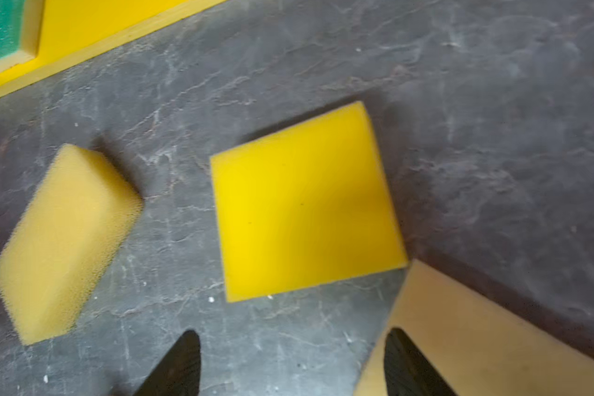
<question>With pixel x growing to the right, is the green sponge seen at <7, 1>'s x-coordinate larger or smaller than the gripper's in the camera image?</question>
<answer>smaller</answer>
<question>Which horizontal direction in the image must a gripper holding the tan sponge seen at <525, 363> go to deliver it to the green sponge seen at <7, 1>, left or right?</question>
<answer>left</answer>
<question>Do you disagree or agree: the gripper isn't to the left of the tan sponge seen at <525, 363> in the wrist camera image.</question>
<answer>disagree</answer>
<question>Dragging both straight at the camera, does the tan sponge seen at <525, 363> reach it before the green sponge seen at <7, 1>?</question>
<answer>yes</answer>
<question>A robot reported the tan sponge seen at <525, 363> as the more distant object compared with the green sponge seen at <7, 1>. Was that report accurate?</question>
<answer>no</answer>
